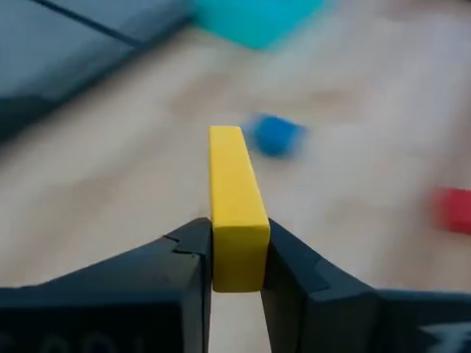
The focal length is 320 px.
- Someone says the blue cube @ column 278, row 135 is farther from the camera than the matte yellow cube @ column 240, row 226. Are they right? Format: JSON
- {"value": "yes"}
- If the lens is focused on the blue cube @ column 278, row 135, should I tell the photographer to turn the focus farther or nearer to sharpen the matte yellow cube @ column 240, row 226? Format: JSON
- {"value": "nearer"}
